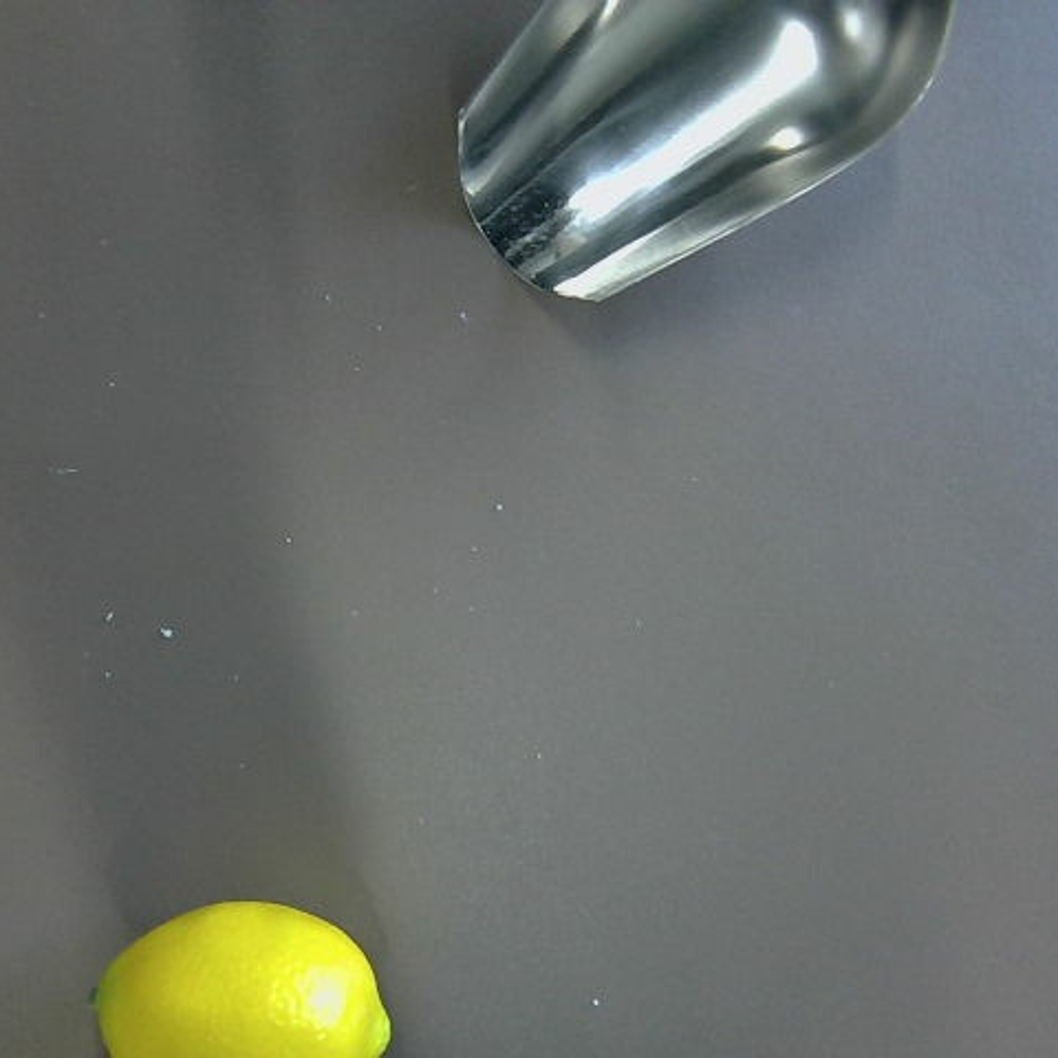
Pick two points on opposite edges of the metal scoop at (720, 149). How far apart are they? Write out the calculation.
Actual size ≈ 11.6 cm
Opposite edges: (459, 149), (865, 149)
Size in pixels = 865 - 459 = 406 px
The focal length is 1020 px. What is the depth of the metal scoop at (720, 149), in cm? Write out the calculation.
Distance = focal length × actual size / size in pixels = 1020 × 11.6 / 406 = 29.1 cm
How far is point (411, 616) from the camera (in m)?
0.338
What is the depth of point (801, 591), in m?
0.338
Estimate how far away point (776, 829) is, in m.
0.350
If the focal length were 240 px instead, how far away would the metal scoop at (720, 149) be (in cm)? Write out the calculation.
Distance = focal length × actual size / size in pixels = 240 × 11.6 / 406 = 6.9 cm
